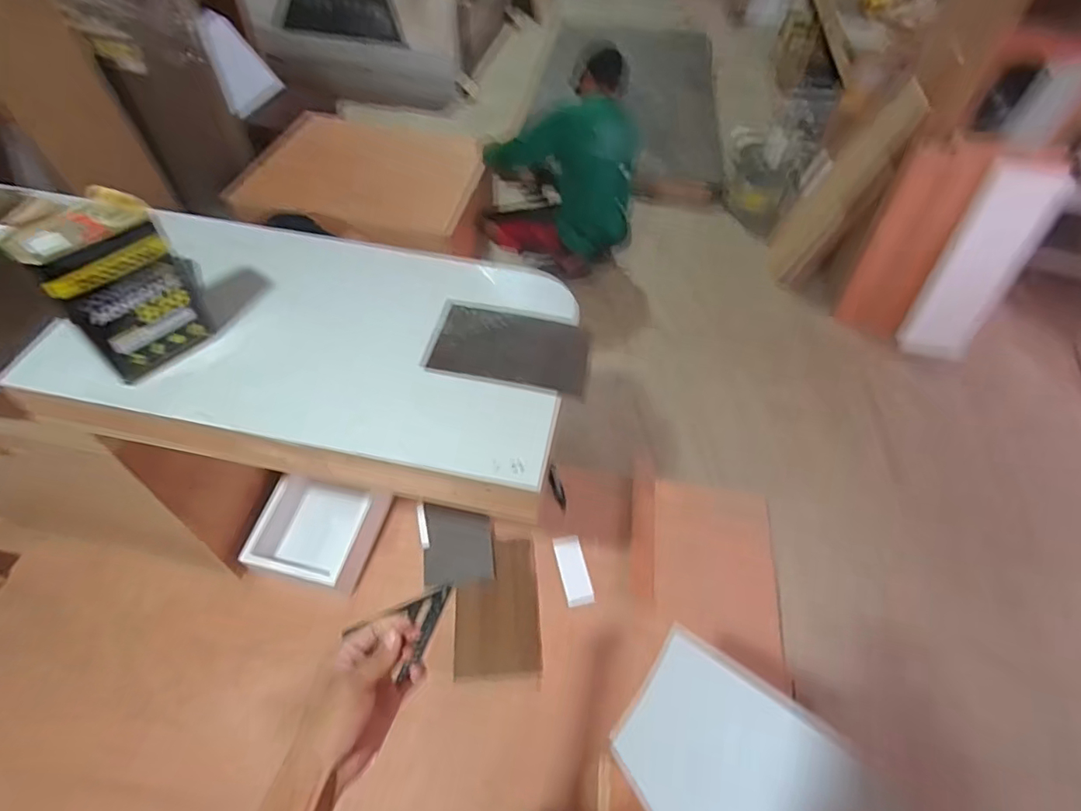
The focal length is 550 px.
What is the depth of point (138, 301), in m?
0.825
